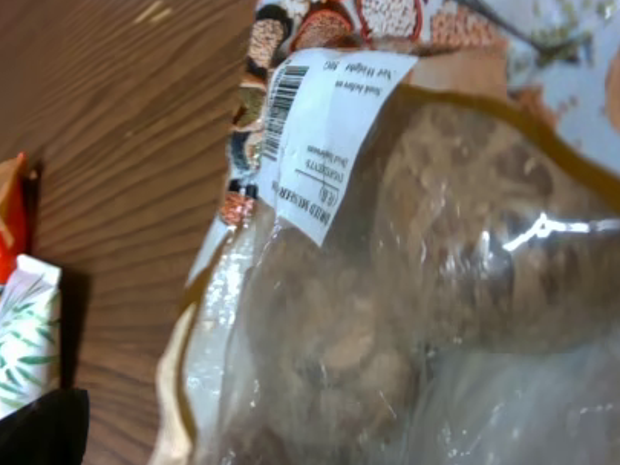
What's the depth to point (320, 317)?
12.2 centimetres.

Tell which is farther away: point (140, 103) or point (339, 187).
Point (140, 103).

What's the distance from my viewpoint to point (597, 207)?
8.4 centimetres.

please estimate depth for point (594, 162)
8.5 centimetres.

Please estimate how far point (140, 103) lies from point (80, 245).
7.6 centimetres.

